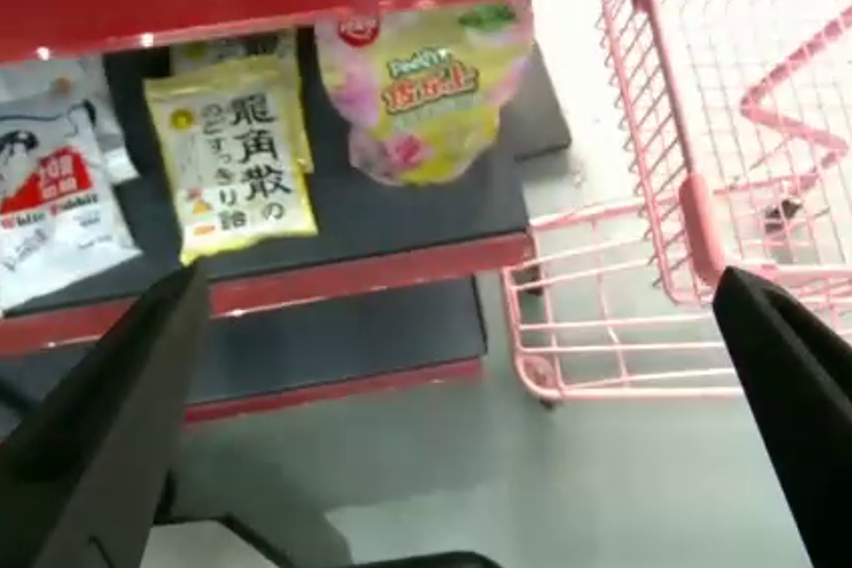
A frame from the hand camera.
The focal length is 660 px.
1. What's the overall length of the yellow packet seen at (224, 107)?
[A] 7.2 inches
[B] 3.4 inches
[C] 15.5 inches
A
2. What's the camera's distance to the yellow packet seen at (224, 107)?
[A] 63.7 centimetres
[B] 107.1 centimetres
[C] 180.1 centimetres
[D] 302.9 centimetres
A
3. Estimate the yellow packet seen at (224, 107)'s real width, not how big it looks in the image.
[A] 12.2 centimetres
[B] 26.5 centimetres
A
